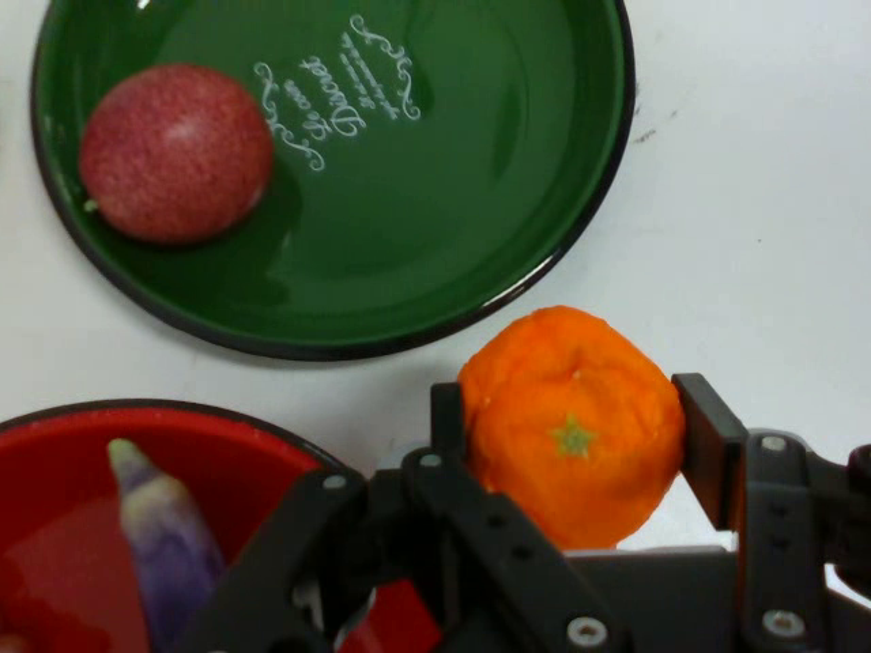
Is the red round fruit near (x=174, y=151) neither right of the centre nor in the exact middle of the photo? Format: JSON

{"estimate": "yes"}

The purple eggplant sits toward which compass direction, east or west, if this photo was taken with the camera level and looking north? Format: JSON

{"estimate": "west"}

